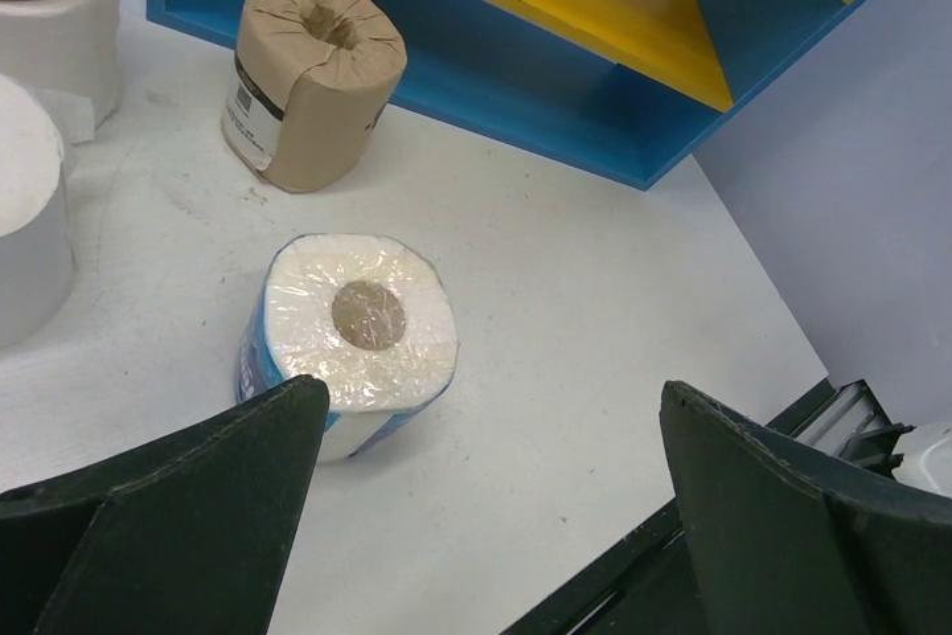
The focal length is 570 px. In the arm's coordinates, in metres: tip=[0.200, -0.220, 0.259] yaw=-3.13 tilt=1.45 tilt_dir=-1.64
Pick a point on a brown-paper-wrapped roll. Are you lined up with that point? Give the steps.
Brown-paper-wrapped roll: pixel (320, 60)
Going straight down, the gripper lands at: (282, 540)
Gap right in the image ≈ -0.057 m, ignoring height (the point only appears right of the landing spot because of the viewpoint)
Gap up in the image ≈ 0.260 m
Image right, in the arm's axes = (cos(yaw), sin(yaw)) = (cos(-3.13), sin(-3.13)) = (-1.000, -0.012)
Image up, in the arm's axes = (-sin(yaw), cos(yaw)) = (0.012, -1.000)
Move = gap right × image right + gap up × image up = -0.057 × (-1.000, -0.012) + 0.260 × (0.012, -1.000) = (0.060, -0.259) m
Target = tip + move = (0.200, -0.220) + (0.060, -0.259) = (0.260, -0.479) m
Length of the move = √(0.060² + (-0.259)²) = 0.266 m
Lined up (within 0.02 m)? 0.266 ≥ 0.02, so no
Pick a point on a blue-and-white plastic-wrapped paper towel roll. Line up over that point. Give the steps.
Blue-and-white plastic-wrapped paper towel roll: pixel (351, 324)
Going straight down, the gripper lands at: (282, 540)
Gap right in the image ≈ -0.008 m, ignoring height (the point only appears right of the landing spot because of the viewpoint)
Gap up in the image ≈ 0.086 m
Image right, in the arm's axes = (cos(yaw), sin(yaw)) = (cos(-3.13), sin(-3.13)) = (-1.000, -0.012)
Image up, in the arm's axes = (-sin(yaw), cos(yaw)) = (0.012, -1.000)
Move = gap right × image right + gap up × image up = -0.008 × (-1.000, -0.012) + 0.086 × (0.012, -1.000) = (0.009, -0.086) m
Target = tip + move = (0.200, -0.220) + (0.009, -0.086) = (0.209, -0.306) m
Length of the move = √(0.009² + (-0.086)²) = 0.086 m
Lined up before the move (within 0.02 m)? 0.086 ≥ 0.02, so no
